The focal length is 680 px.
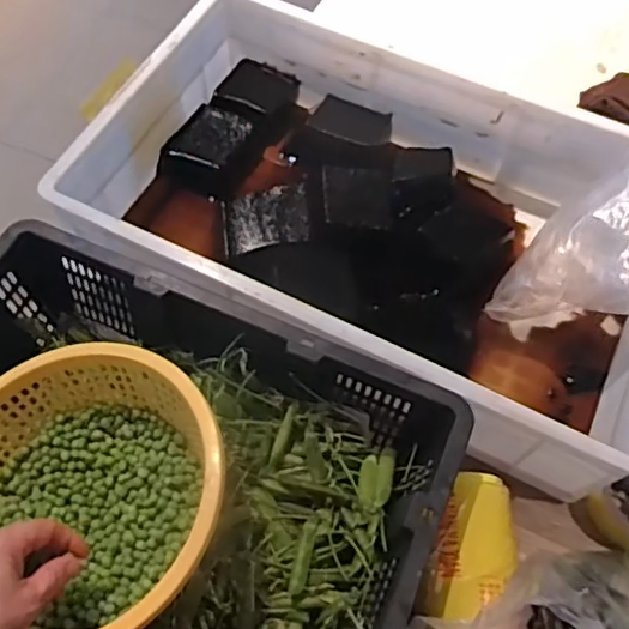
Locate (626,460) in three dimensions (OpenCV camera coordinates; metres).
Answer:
(0.264, 0.124, 0.586)

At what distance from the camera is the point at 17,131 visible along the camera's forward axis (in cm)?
174.9

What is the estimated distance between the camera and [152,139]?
2.726 feet

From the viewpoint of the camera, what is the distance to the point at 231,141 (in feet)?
2.809

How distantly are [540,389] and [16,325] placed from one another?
569mm

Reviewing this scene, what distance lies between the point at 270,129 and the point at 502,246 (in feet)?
1.120

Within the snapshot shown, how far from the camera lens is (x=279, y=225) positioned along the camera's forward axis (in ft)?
2.614

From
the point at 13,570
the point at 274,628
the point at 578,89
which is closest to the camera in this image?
the point at 13,570

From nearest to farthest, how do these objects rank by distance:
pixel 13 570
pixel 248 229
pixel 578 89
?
pixel 13 570 < pixel 248 229 < pixel 578 89

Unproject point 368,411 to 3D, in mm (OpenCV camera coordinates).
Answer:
(52, 94, 659)

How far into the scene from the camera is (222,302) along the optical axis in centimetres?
64.2

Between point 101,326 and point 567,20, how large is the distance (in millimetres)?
754

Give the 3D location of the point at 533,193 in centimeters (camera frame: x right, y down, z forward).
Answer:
(27.1, -15.0, 85.9)

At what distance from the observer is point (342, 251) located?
78.1 centimetres

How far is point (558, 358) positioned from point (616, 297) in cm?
11.1

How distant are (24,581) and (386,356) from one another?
34.2cm

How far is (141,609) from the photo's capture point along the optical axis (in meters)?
0.451

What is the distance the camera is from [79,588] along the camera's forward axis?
1.729 feet

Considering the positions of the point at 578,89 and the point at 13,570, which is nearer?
the point at 13,570

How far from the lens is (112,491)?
1.885 feet

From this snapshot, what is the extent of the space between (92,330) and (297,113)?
42.0 cm

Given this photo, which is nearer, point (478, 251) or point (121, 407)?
point (121, 407)

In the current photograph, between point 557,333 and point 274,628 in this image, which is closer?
point 274,628
